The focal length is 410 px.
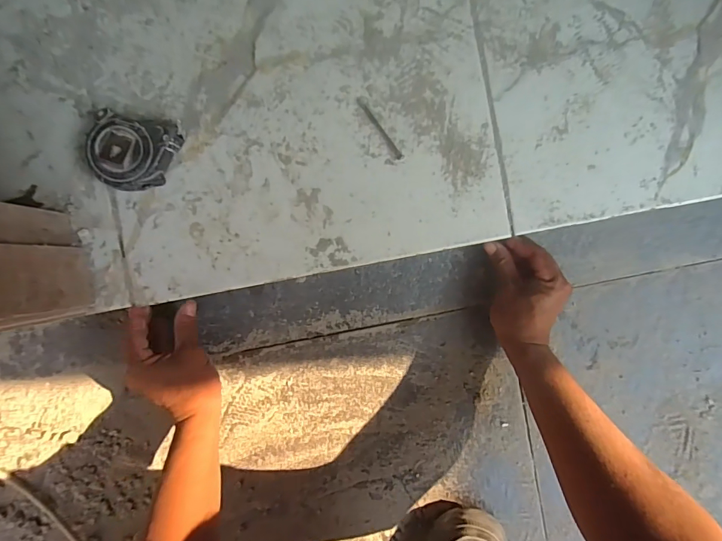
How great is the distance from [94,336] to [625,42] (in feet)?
2.186

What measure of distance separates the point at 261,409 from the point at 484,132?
1.297ft

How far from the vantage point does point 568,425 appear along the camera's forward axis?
374mm

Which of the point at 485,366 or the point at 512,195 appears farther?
the point at 485,366

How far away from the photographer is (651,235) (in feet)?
1.604

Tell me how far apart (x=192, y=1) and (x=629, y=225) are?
0.540m

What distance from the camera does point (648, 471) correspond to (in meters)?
0.339

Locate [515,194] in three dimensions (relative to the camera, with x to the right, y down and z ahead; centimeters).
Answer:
(16.3, -8.0, 43.3)

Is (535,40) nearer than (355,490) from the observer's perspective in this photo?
Yes

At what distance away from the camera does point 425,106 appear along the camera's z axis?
0.427 metres

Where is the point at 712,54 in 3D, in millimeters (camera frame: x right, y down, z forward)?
(379, -233, 444)

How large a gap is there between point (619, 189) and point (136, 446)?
0.608 meters

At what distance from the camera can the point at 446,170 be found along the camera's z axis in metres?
0.429

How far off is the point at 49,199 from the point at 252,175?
0.202 m

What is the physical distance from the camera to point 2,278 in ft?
1.007

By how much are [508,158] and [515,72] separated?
0.091 meters

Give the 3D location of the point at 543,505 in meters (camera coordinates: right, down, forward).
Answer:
(0.221, 0.285, 0.498)

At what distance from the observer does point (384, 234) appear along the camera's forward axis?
42.6 centimetres

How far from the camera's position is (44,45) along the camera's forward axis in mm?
401

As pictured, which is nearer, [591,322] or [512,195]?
[512,195]

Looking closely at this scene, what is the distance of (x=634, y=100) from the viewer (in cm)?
44.2
